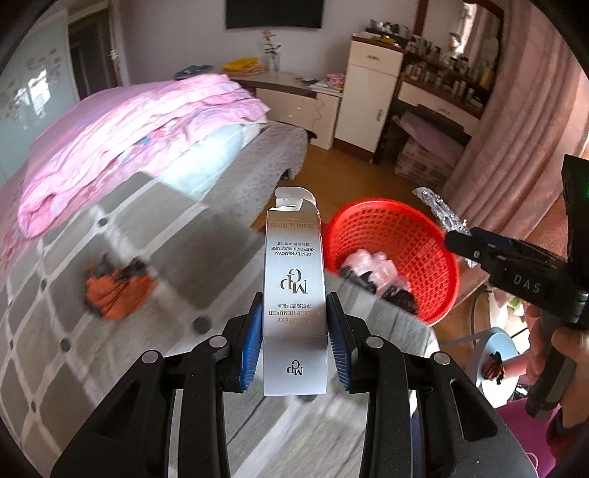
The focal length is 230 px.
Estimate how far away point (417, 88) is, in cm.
83.4
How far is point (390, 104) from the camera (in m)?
1.016
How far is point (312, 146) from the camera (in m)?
1.432
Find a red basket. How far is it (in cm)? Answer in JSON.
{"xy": [373, 224], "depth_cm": 36.8}
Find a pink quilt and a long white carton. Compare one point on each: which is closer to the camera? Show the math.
Pink quilt: pixel (117, 133), depth ≈ 49.1 cm
Long white carton: pixel (295, 321), depth ≈ 10.5 cm
Depths: 10.5 < 49.1
Closer to the camera: long white carton
